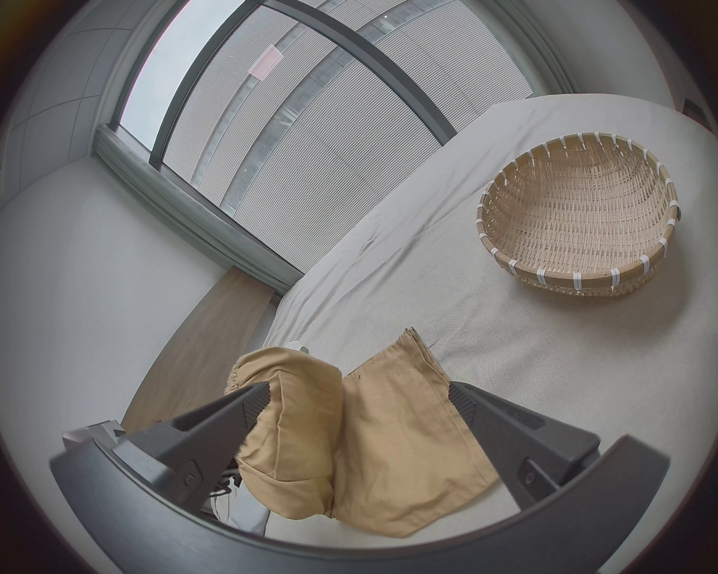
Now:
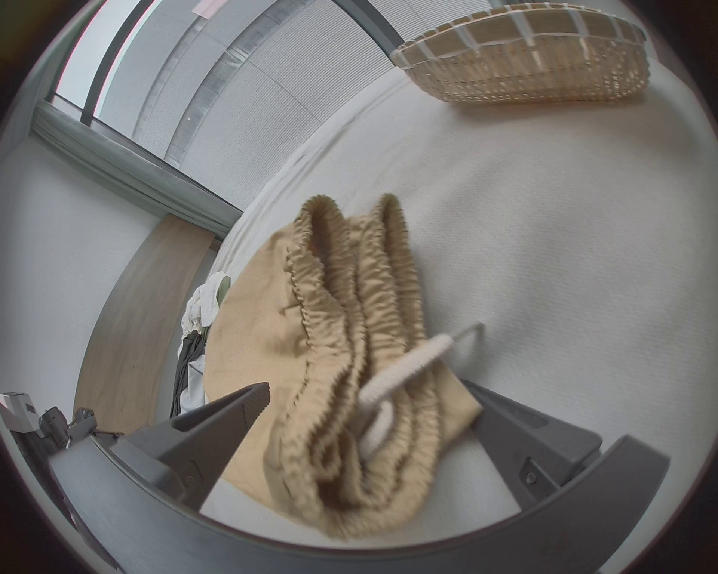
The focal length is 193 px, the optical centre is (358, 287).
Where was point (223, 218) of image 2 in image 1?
[284, 277]
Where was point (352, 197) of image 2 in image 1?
[443, 334]
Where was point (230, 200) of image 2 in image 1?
[290, 261]
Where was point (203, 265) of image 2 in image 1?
[263, 318]
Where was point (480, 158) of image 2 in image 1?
[530, 340]
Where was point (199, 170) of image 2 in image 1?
[265, 232]
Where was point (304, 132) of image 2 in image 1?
[360, 206]
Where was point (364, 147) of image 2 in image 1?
[443, 278]
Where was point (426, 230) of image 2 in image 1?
[496, 384]
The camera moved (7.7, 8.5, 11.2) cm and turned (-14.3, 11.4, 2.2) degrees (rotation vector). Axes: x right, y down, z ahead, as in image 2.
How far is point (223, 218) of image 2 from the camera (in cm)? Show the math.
Same point in image 1: (284, 277)
Lens distortion: too large to triangulate
Estimated depth ≈ 109.2 cm
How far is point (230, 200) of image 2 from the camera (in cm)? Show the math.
Same point in image 1: (290, 261)
Lens distortion: too large to triangulate
Estimated depth ≈ 110.1 cm
